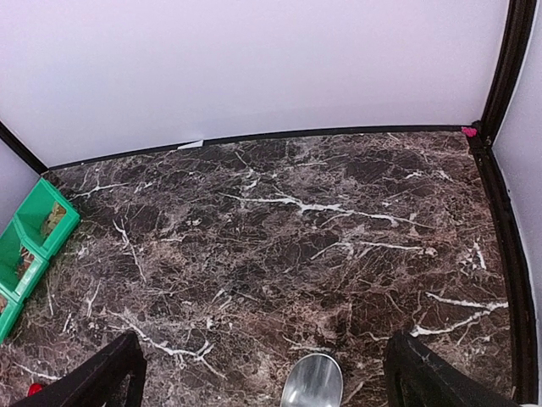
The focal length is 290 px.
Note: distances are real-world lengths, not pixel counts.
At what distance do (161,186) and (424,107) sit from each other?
0.50 meters

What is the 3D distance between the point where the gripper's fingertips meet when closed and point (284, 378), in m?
0.25

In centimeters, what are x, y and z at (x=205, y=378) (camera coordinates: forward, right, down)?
(31.6, -7.3, 22.0)

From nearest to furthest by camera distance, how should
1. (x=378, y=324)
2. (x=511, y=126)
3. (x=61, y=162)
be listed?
1. (x=378, y=324)
2. (x=511, y=126)
3. (x=61, y=162)

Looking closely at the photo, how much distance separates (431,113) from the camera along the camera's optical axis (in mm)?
433

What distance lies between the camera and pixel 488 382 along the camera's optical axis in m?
0.22

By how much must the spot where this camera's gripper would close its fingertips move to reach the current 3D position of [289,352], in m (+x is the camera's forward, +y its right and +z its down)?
(0.218, 0.031, 0.123)

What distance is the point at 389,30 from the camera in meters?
0.33

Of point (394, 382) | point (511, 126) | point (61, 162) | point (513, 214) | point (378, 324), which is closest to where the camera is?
point (394, 382)

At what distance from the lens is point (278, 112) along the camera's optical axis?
1.638ft

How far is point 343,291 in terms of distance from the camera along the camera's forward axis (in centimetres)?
33.5

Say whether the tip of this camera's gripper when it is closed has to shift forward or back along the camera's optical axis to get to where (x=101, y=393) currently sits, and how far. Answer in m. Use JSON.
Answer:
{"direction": "back", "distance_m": 0.029}

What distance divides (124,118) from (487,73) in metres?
0.69

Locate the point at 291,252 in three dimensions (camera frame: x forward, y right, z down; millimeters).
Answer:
(383, 38, 64)

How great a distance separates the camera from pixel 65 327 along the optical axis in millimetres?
407

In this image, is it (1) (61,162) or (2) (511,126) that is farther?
(1) (61,162)

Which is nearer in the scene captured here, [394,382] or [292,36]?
[394,382]

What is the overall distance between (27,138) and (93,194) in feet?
1.22

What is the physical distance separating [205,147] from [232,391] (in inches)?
16.77

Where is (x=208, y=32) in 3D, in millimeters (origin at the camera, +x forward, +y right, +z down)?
(382, -82, -259)

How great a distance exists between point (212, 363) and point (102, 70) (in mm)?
529

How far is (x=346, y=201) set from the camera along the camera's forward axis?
40.2 cm

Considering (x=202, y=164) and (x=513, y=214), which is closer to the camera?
(x=513, y=214)

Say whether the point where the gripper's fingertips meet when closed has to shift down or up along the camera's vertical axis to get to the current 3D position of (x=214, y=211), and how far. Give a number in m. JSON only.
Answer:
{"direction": "up", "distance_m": 0.040}

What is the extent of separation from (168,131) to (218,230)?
0.27 meters

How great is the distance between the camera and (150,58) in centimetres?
43.0

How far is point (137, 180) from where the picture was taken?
55.6 centimetres
